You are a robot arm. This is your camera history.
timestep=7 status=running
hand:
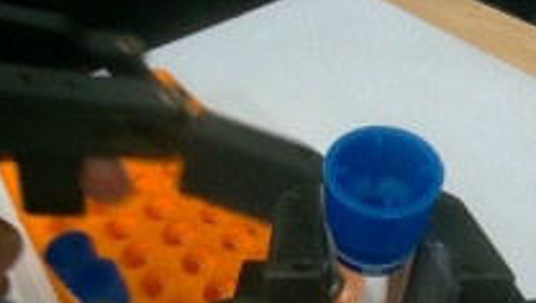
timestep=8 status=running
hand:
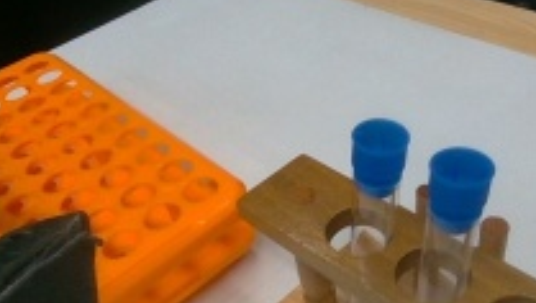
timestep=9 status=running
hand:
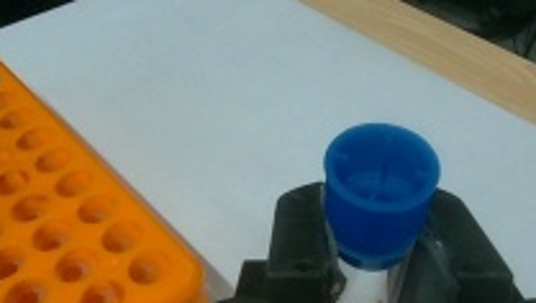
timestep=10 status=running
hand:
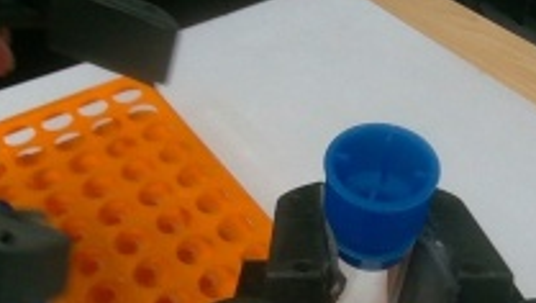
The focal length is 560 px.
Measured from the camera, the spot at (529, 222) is 326 mm away.
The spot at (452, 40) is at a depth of 520 mm.
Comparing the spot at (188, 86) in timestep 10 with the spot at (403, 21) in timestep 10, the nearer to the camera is the spot at (188, 86) in timestep 10.
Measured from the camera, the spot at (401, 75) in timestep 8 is 405 mm away.
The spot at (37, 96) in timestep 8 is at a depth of 375 mm.
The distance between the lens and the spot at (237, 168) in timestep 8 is 358 mm.
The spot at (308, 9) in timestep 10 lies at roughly 536 mm from the camera.
